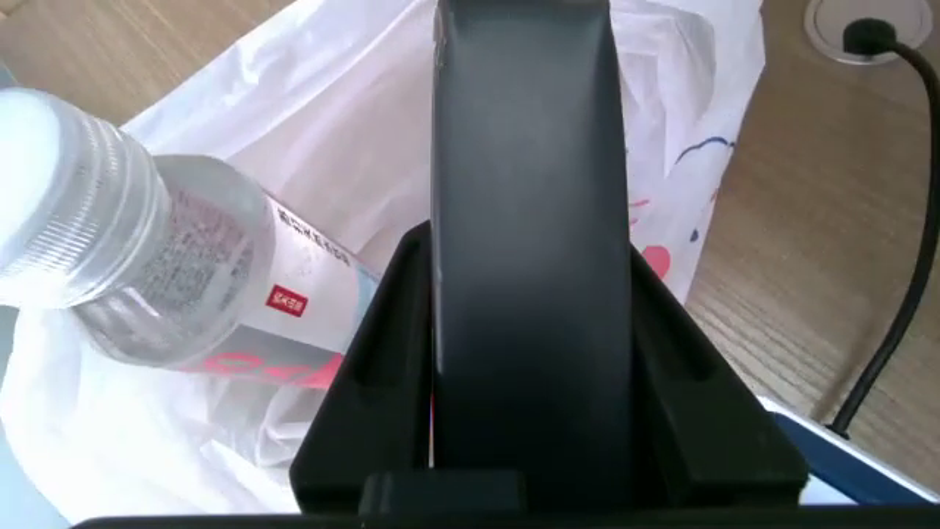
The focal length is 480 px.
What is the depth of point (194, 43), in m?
0.358
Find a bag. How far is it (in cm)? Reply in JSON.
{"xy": [141, 441], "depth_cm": 18.8}
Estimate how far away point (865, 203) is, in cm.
22.1
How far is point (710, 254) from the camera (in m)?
0.229
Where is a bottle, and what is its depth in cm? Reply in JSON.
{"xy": [203, 285], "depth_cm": 11.0}
